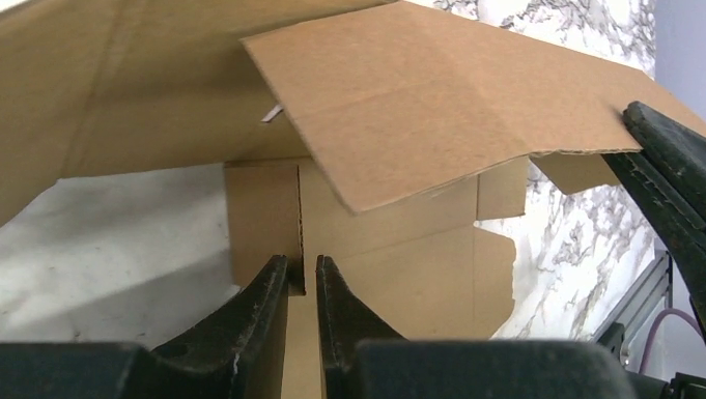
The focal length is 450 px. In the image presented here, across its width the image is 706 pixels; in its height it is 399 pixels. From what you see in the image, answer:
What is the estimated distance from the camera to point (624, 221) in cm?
53.7

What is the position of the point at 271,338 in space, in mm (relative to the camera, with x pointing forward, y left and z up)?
(96, 18, -30)

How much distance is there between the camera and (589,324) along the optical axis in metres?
0.473

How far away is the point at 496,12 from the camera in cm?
30.4

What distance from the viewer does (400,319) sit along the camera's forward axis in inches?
9.62

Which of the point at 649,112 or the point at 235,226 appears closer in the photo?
the point at 649,112

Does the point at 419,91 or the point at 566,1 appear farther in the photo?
the point at 566,1

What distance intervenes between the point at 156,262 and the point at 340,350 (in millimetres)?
100

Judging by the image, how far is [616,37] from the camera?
47.9cm

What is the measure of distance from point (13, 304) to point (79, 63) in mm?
82

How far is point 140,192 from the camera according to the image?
5.68 inches

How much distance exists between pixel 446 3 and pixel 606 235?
0.353m

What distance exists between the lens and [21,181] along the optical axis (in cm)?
10.6

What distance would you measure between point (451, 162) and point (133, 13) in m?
0.060

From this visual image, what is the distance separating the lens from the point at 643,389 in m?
0.426

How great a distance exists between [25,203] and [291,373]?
121 millimetres

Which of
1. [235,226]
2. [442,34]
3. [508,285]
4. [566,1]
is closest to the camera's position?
[442,34]

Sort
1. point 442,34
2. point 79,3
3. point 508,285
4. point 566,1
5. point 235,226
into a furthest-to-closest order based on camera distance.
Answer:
point 566,1 > point 508,285 > point 235,226 > point 442,34 > point 79,3

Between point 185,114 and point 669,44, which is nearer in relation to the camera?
point 185,114

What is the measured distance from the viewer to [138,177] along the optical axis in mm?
144

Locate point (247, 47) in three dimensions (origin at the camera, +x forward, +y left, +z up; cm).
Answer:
(9.0, 2.1, 3.1)

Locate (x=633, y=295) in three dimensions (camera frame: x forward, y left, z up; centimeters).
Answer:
(57.7, -34.9, -12.1)

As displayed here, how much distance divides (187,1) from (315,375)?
0.168m
